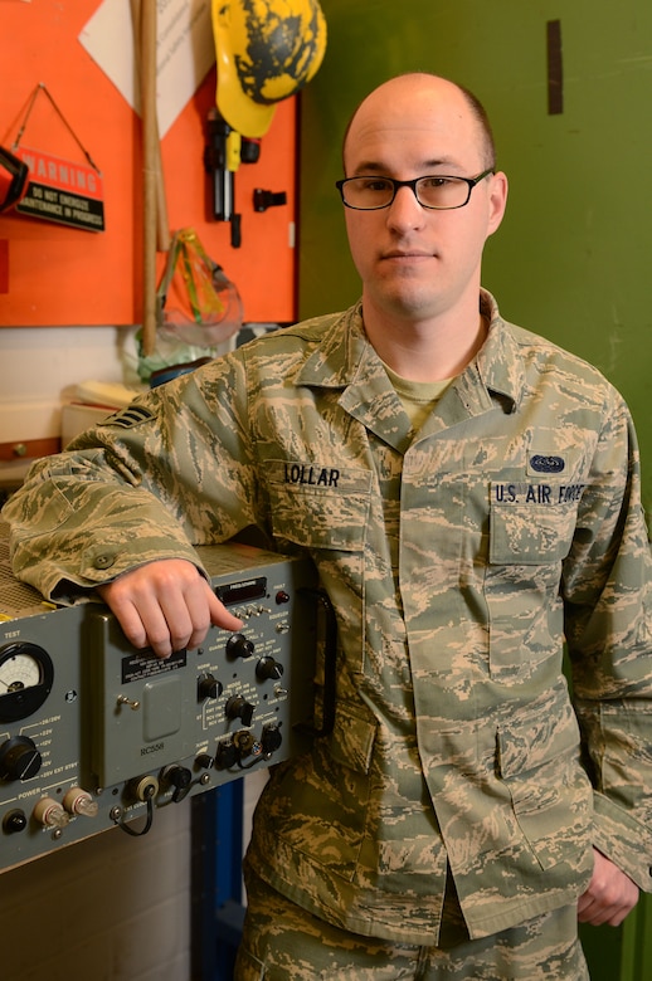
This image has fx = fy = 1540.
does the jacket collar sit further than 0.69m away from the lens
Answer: yes
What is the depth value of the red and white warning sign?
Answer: 1.87m
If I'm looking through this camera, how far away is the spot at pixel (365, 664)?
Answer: 1.44m
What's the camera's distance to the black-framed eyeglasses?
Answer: 1.45m
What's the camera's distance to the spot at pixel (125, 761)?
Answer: 1.32m
